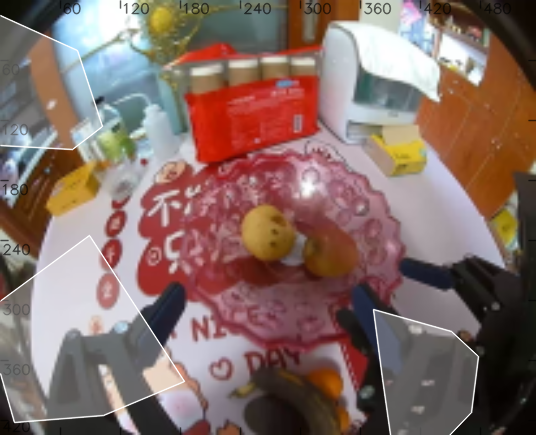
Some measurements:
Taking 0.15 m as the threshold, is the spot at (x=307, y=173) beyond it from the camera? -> Yes
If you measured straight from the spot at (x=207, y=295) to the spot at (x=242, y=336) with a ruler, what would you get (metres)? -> Around 0.081 m.
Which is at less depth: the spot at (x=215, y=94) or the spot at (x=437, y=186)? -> Should be the spot at (x=215, y=94).
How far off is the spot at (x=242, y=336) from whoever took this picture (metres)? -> 0.226 m.
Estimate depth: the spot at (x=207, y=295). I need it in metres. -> That's 0.189 m.
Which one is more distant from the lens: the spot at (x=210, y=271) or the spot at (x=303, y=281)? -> The spot at (x=303, y=281) is deeper.
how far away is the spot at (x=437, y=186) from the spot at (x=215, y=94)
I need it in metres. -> Around 0.534 m.
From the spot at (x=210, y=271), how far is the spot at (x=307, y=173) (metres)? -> It comes to 0.206 m.
